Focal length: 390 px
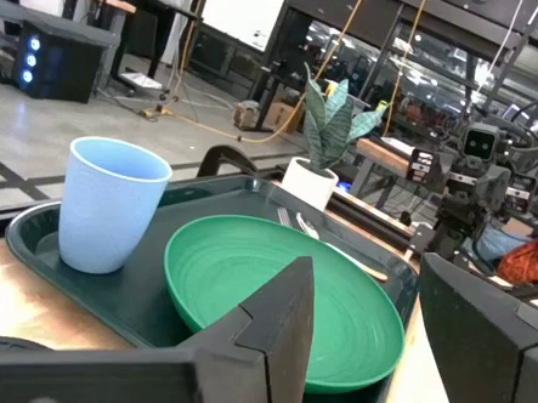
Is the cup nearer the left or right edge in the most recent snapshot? left
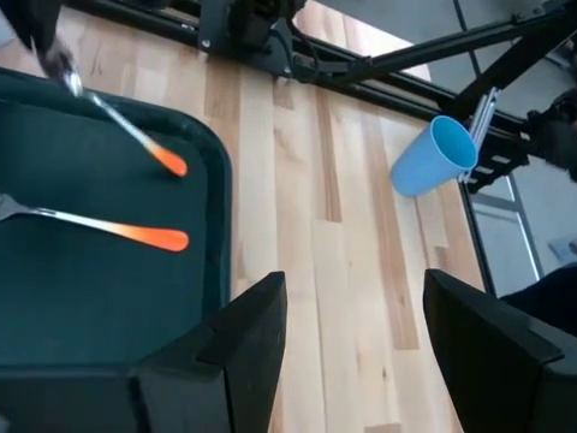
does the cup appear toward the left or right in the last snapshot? right
